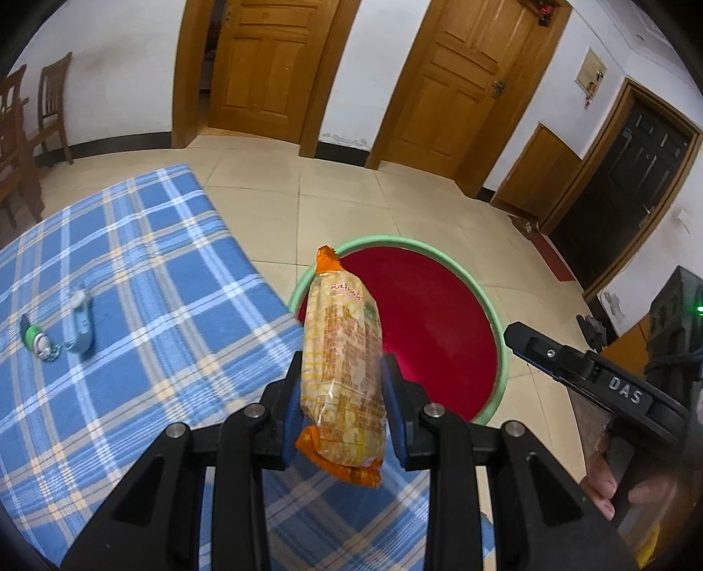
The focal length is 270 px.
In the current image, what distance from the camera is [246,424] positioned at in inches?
2.71

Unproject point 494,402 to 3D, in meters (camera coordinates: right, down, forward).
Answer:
(0.140, 0.106, 0.214)

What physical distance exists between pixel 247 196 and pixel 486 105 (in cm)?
188.3

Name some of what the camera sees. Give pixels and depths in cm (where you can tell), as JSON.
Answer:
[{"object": "blue plaid-covered desk", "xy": [132, 264], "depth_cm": 18.5}, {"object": "orange-ended clear plastic snack packet", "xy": [341, 365]}]

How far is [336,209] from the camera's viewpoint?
129.4 cm

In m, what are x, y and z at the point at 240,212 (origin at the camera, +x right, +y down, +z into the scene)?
(-0.482, -0.348, 1.101)

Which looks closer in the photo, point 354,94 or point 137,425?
point 137,425

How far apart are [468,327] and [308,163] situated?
1531 millimetres

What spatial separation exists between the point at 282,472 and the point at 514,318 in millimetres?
1358

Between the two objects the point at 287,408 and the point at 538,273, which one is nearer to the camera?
the point at 287,408

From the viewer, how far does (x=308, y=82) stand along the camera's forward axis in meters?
1.342

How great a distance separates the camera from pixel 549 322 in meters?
1.251

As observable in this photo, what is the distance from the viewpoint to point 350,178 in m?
1.545

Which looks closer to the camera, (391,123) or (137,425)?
(137,425)

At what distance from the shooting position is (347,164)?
1.670 meters

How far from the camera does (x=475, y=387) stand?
26.9cm

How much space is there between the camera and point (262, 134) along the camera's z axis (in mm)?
1649

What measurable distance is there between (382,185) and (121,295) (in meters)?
1.642
